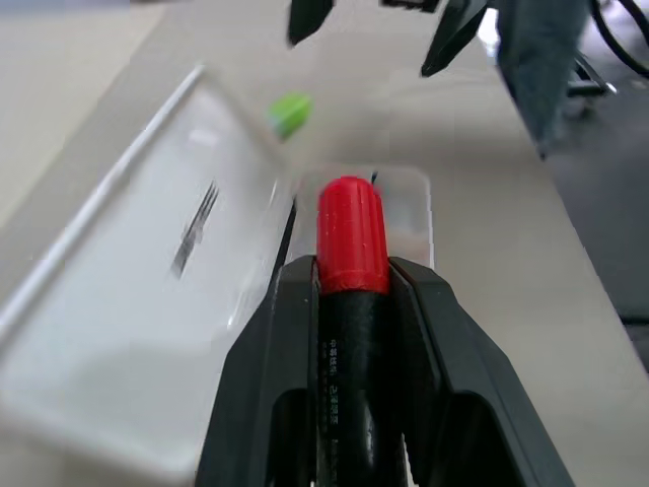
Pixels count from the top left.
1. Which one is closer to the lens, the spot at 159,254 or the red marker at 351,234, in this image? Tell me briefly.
That's the red marker at 351,234.
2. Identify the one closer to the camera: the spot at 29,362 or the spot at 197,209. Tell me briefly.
The spot at 29,362 is closer.
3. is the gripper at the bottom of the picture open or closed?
it's closed around the object it's holding.
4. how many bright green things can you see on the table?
there's just one bright green thing.
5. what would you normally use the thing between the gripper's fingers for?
it looks like a marker, so it's for writing or drawing.
